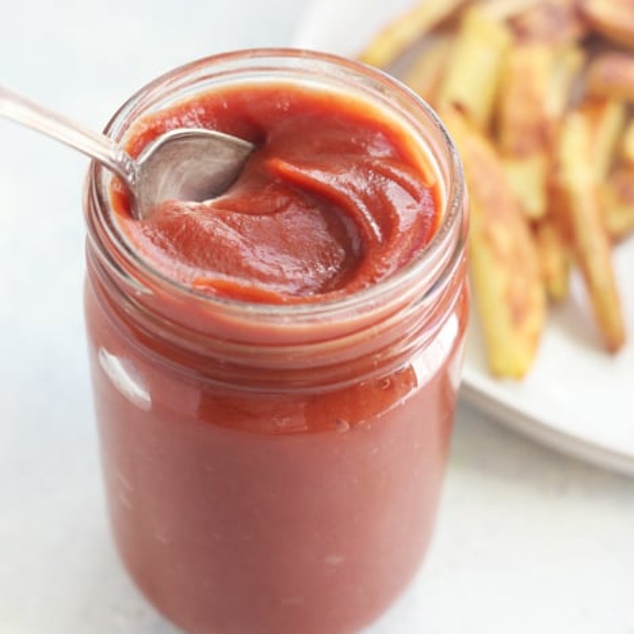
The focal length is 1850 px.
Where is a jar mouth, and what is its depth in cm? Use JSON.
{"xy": [320, 76], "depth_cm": 36.2}
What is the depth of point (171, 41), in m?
0.520
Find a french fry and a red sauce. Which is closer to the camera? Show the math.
French fry: at (499, 256), depth ≈ 42.6 cm
Red sauce: at (291, 199), depth ≈ 34.0 cm
Depths: 34.0 < 42.6
Closer to the camera: red sauce
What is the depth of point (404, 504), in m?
0.373
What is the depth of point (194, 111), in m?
0.358
